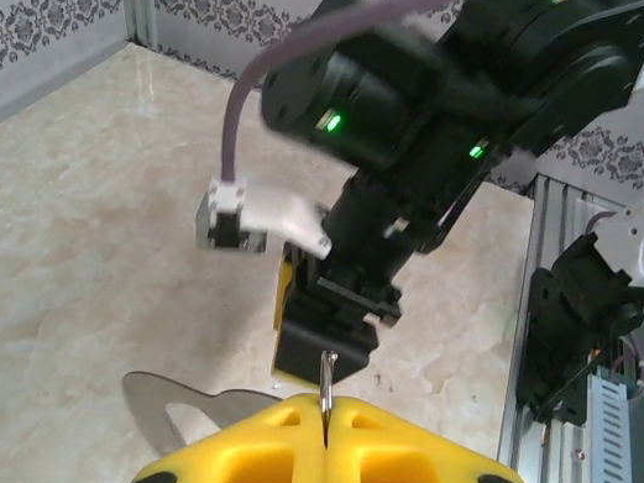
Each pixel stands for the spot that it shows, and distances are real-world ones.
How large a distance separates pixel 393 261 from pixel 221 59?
70.8 centimetres

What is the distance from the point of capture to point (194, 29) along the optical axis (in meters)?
0.847

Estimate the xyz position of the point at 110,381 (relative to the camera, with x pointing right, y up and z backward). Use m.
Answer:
(-0.192, -0.127, -0.439)

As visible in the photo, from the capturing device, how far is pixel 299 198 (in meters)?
0.301

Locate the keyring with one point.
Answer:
[328, 379]

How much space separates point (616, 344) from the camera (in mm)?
553

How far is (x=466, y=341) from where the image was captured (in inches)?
21.07

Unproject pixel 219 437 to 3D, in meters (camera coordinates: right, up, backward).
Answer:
(-0.016, -0.030, -0.074)

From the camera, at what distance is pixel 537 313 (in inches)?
21.49

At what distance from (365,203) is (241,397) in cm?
26.5

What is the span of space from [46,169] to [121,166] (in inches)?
3.45

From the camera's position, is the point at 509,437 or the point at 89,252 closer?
the point at 509,437

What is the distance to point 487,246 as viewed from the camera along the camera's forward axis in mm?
642

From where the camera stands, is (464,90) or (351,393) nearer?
(464,90)

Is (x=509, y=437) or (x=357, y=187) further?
(x=509, y=437)

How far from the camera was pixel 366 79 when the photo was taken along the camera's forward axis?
0.208 m

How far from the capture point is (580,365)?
1.651 feet

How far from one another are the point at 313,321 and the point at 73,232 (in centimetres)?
38.1
